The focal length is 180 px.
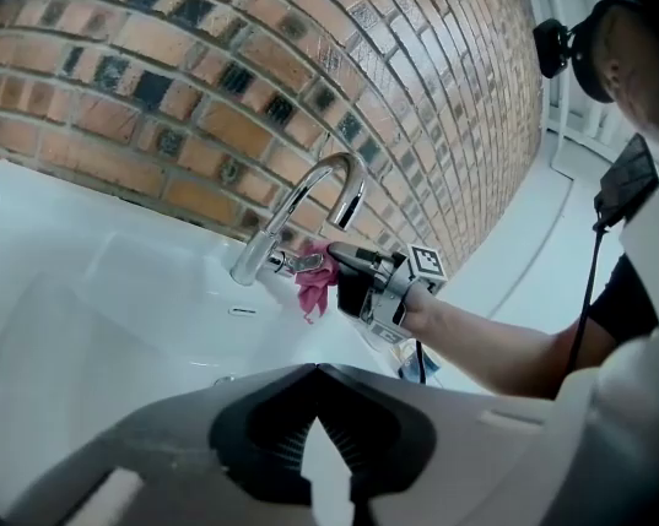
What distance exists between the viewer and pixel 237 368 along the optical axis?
295 millimetres

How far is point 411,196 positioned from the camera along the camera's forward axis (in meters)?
0.500

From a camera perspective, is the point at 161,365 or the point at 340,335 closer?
the point at 161,365

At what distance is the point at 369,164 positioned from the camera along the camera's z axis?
0.372 m

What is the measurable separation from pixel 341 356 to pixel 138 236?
0.499 metres

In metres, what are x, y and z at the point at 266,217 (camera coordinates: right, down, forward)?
(-0.118, -0.088, 0.335)

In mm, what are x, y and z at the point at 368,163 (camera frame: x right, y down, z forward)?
(87, -212, 369)

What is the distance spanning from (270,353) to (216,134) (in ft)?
1.354

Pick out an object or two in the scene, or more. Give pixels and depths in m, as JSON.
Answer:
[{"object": "cloth", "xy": [314, 286], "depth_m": 0.306}, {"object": "faucet", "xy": [260, 249], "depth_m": 0.283}]

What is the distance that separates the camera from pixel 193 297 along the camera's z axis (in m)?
0.231

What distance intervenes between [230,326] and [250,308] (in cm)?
4.9

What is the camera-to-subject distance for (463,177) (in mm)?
571

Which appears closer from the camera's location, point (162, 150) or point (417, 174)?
point (162, 150)

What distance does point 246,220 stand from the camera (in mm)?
316

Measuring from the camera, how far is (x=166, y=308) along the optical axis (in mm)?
204

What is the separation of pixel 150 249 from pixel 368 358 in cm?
50.2

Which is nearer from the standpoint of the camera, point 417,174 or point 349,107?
point 349,107

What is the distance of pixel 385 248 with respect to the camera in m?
0.593
